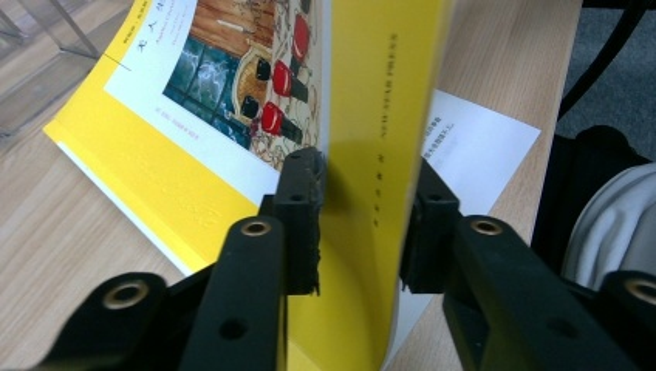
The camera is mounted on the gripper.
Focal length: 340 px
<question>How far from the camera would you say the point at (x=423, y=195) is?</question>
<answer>8.0 cm.</answer>
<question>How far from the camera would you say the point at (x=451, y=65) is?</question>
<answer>19.6 cm.</answer>
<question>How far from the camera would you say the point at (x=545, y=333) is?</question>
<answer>4.8 cm.</answer>
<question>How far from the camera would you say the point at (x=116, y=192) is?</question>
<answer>17.5 cm.</answer>
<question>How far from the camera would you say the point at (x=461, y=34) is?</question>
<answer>21.0 cm.</answer>
